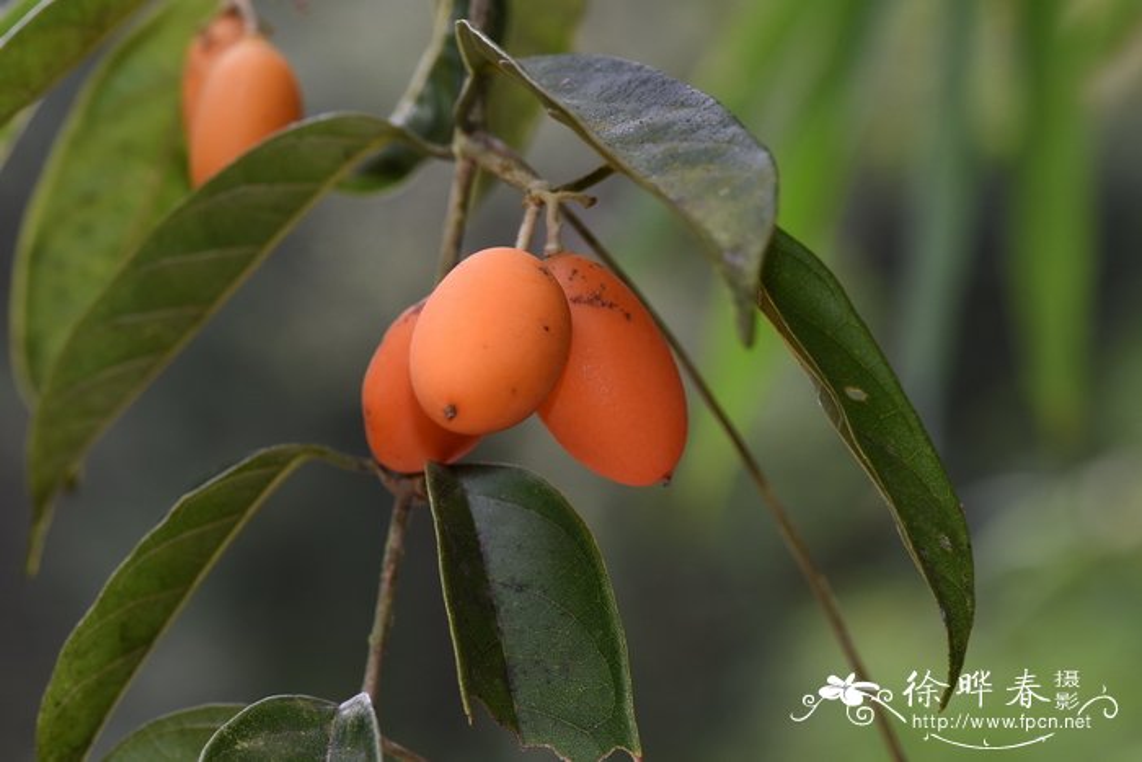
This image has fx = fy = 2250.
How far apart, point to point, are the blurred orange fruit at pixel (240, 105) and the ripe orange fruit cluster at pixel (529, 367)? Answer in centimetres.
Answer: ~7.2 centimetres
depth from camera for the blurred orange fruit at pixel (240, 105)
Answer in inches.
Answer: Close to 9.8 inches.
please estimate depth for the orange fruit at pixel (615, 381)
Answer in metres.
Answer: I'd estimate 0.199 metres.
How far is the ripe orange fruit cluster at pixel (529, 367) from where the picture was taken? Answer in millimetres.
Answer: Depth: 192 millimetres.
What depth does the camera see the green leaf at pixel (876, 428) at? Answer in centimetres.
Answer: Close to 19.3 centimetres.
